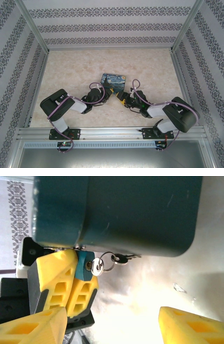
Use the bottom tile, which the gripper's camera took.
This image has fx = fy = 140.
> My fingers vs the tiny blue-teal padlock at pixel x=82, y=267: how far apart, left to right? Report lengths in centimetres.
Around 2.5 cm left.
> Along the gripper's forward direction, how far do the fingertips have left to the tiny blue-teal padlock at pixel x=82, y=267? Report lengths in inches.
1.2 in along the approach axis.
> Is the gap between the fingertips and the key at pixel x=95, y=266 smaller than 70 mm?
yes
